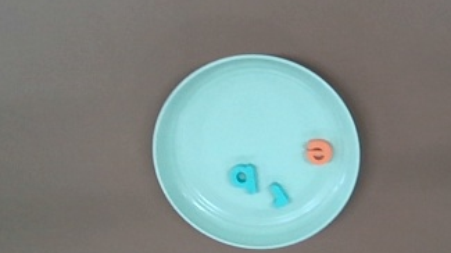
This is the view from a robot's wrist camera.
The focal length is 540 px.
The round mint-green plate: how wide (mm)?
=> 197 mm.
